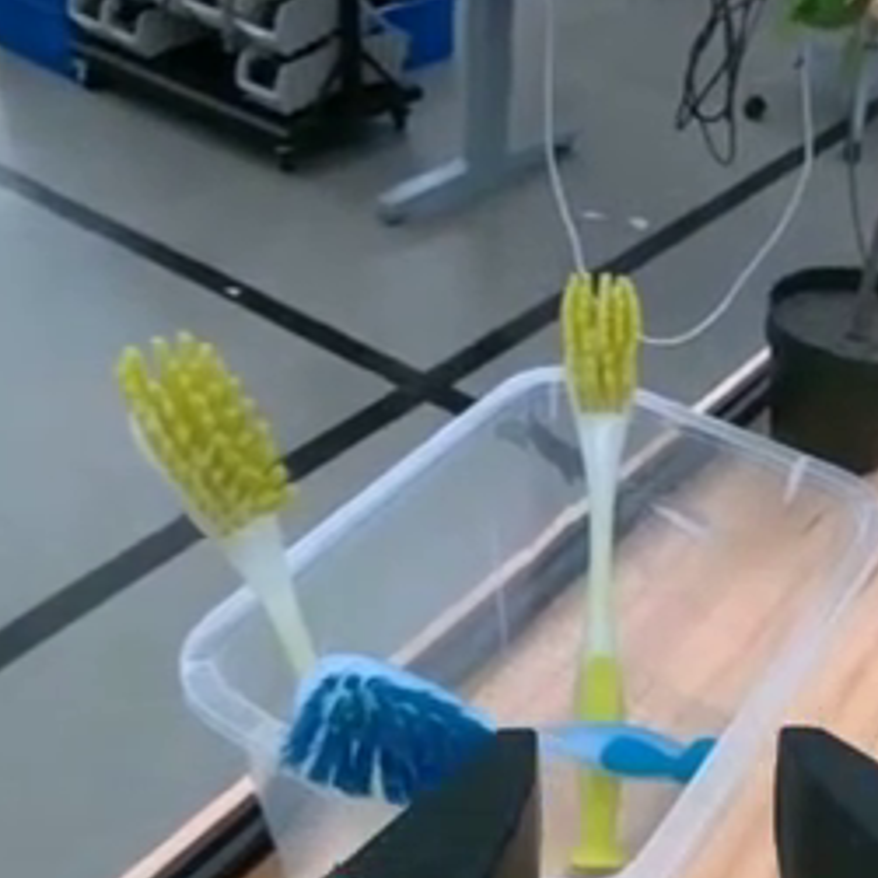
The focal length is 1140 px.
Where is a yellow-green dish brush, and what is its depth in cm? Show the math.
Position in the image: (197, 425)
Edge pixels: (199, 524), (283, 467)
Size in the image = sqrt((283 - 199)^2 + (524 - 467)^2) = 102 px
Physical size ≈ 3.2 cm
Depth = focal length * physical size / size in the image = 1140 * 3.2 / 102 = 35.8 cm
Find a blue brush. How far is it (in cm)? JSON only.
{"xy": [386, 736], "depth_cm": 33.9}
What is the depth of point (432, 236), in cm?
281.3
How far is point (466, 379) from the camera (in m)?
2.37
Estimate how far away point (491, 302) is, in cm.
260.7
